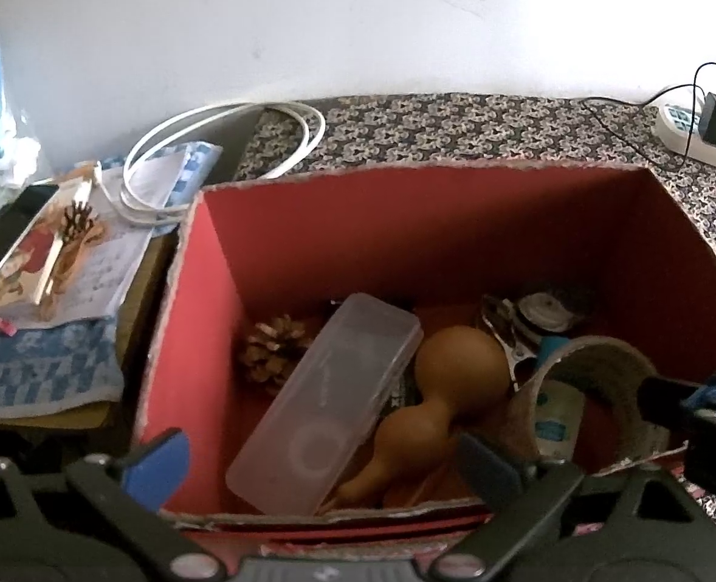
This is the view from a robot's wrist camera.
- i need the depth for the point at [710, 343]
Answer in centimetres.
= 19.7
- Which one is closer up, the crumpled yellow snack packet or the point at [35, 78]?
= No crumpled yellow snack packet in this image.
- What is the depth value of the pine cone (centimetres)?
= 26.4
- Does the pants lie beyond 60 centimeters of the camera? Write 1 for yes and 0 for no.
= No pants in view.
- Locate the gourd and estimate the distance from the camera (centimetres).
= [437, 401], 24.1 centimeters
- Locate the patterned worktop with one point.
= [498, 127]
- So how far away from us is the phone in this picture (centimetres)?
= 40.5
